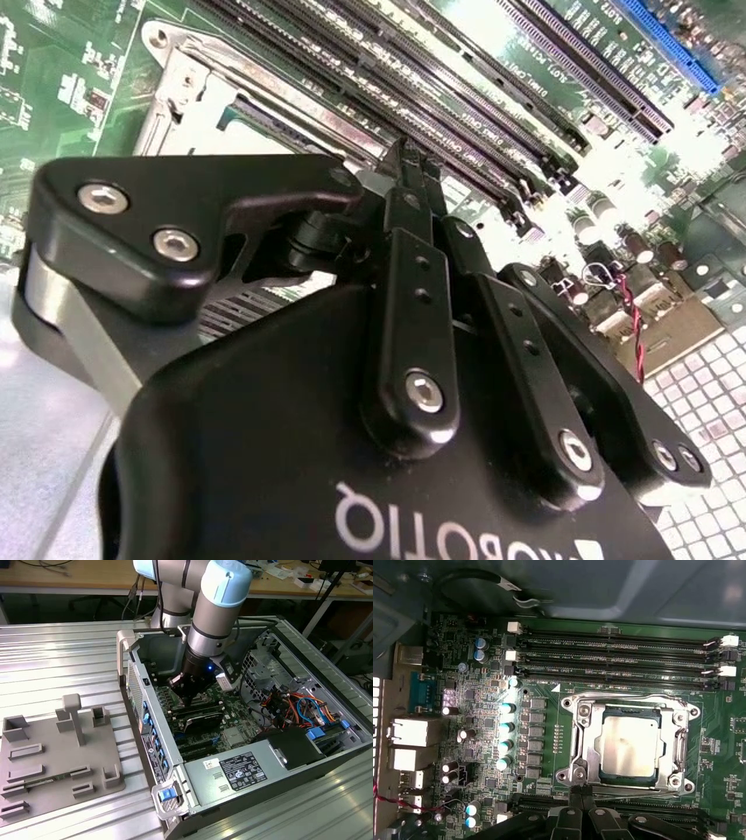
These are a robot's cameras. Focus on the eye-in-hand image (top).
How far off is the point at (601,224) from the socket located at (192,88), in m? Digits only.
0.150
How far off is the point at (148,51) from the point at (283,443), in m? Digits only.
0.134
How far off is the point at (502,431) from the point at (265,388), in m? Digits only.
0.043
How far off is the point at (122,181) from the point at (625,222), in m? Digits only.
0.176
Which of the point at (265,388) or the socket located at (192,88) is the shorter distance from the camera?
point at (265,388)
